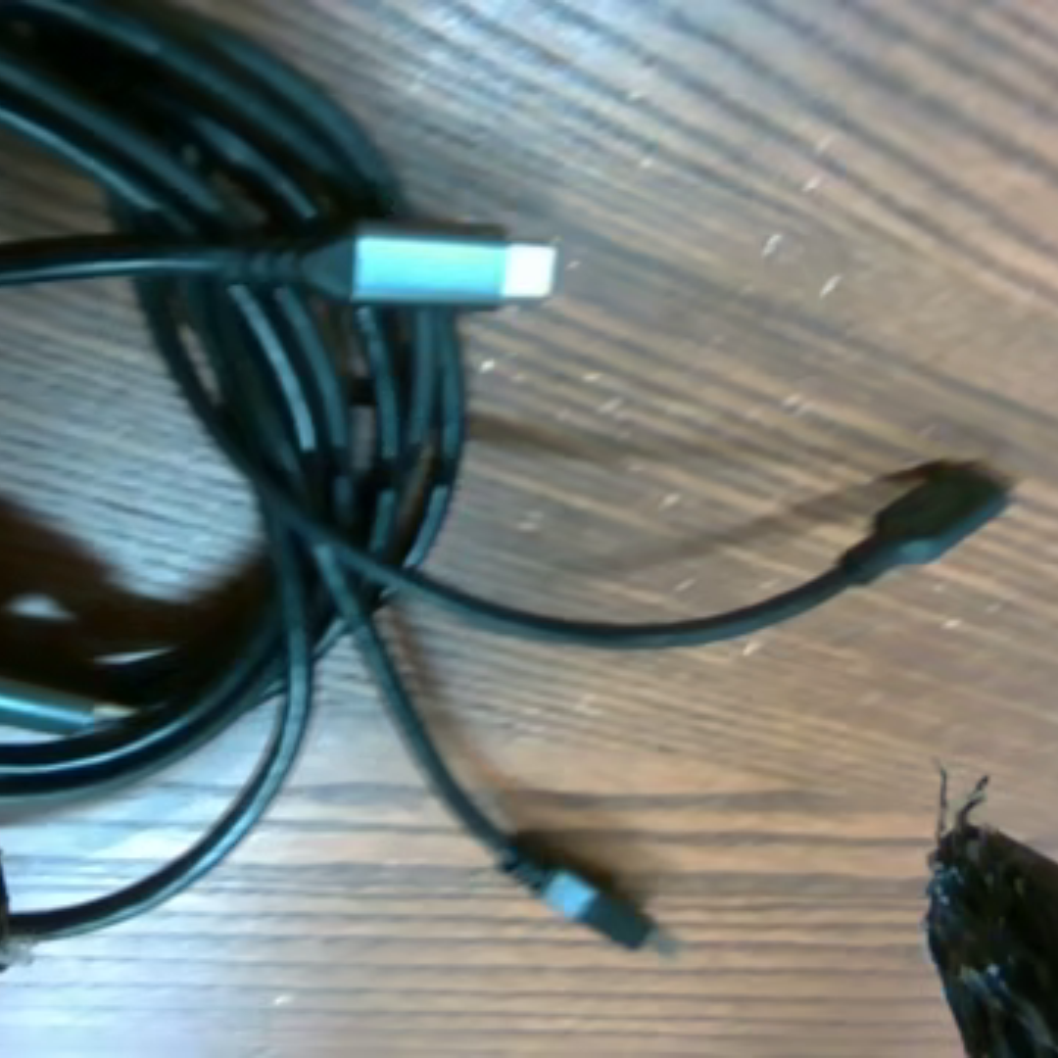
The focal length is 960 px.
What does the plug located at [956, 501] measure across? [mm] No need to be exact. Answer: About 13 mm.
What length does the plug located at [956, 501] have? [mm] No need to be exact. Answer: About 31 mm.
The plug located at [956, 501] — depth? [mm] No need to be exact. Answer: About 172 mm.
